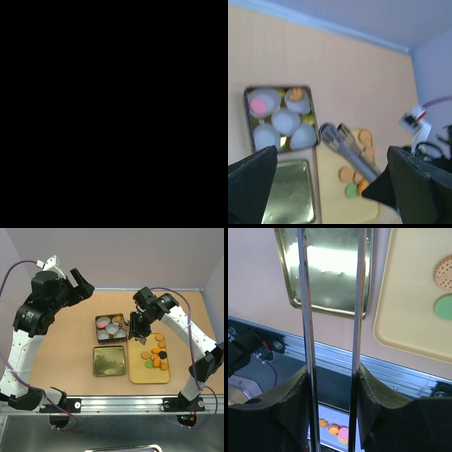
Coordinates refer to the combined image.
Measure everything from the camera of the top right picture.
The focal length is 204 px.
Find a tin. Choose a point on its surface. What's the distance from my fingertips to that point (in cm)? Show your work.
Where the fingertips would meet: pixel (332, 149), depth ≈ 14.9 cm
Tin: pixel (279, 119), depth ≈ 52.8 cm
Forward = object depth - fingertip depth = 52.8 - 14.9 = 37.9 cm
Right of the fingertips ≈ -15.1 cm
Down from the fingertips ≈ -3.8 cm
Distance = √(forward² + right² + down²) = √(37.9² + (-15.1)² + (-3.8)²) = 41.0 cm
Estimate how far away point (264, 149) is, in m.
0.13
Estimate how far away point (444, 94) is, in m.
0.83
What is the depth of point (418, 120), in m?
0.33
